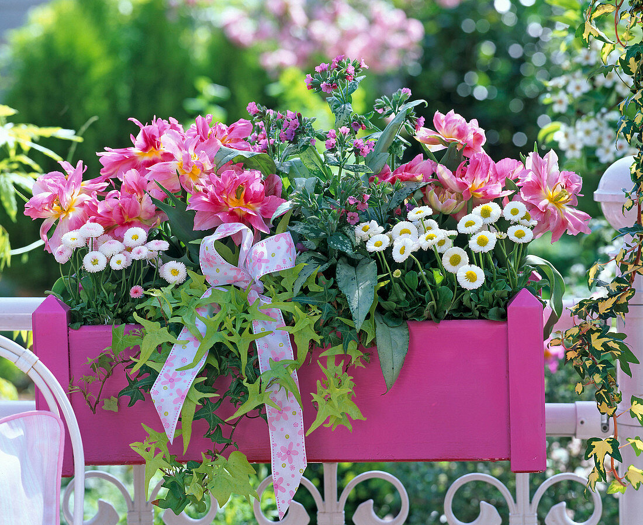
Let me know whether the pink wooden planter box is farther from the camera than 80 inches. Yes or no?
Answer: no
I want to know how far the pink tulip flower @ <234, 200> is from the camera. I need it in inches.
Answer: 47
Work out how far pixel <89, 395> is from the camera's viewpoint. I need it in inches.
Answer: 47
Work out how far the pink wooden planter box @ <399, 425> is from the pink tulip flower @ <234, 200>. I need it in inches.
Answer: 13
